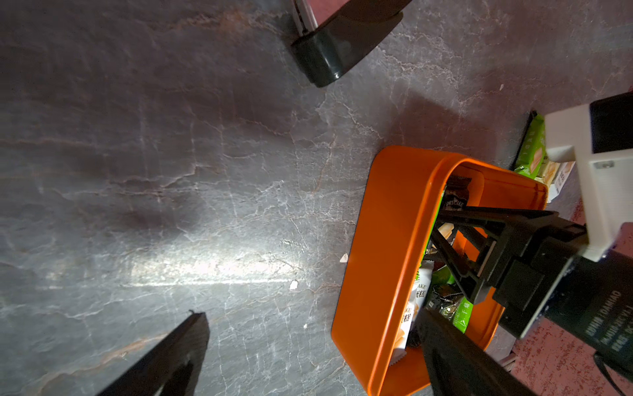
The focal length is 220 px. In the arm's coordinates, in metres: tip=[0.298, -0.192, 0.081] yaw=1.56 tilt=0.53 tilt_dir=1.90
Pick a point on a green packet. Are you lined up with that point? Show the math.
Green packet: at (528, 162)
Where the gripper would land: (265, 247)
Gap right in the picture: about 0.335 m
Gap up in the picture: about 0.030 m
Picture right, in the arm's axes = (cos(yaw), sin(yaw)) = (cos(1.56), sin(1.56)) = (0.011, 1.000)
Picture up, in the arm's axes = (-sin(yaw), cos(yaw)) = (-1.000, 0.011)
Move = gap right * picture right + gap up * picture up = 0.335 * (0.011, 1.000) + 0.030 * (-1.000, 0.011) = (-0.026, 0.335) m
Goal = tip + move = (0.298, -0.192) + (-0.026, 0.335) = (0.272, 0.143) m
Length of the move = sqrt((-0.026)^2 + 0.335^2) = 0.336 m
Lined up (within 0.02 m)? 0.336 >= 0.02, so no
